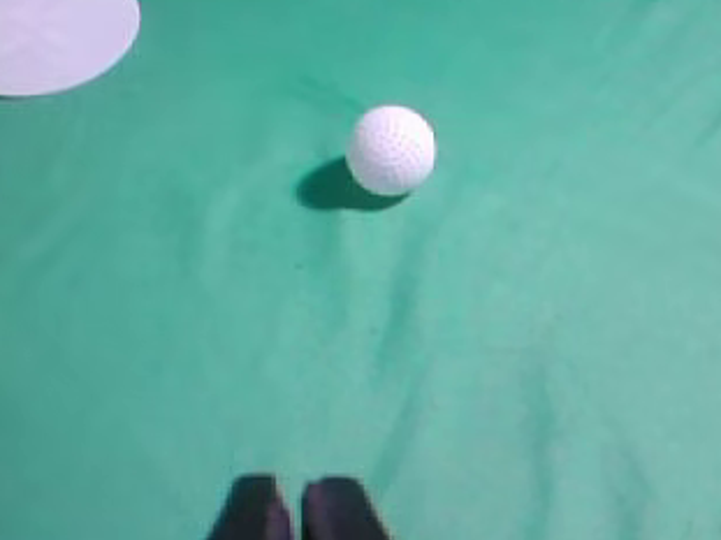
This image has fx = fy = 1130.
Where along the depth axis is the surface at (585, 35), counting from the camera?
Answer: 60.1 cm
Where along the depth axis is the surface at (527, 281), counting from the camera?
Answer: 47.9 cm
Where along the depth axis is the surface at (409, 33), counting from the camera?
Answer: 62.8 cm
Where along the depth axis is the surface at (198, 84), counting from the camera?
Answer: 62.1 cm
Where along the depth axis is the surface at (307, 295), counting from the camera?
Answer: 48.9 cm
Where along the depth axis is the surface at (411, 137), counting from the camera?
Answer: 50.3 cm
